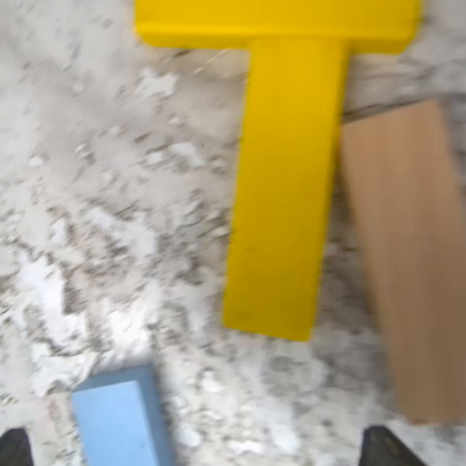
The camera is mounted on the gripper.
Estimate the yellow bar @ [297, 80]'s real width, not how big it looks in the image. I need it in millimeters. Reply in plain English.
30 millimeters wide.
distance from the yellow bar @ [297, 80] to the short blue block @ [116, 398] in millimeters? Reply in plain English.
They're about 121 millimeters apart.
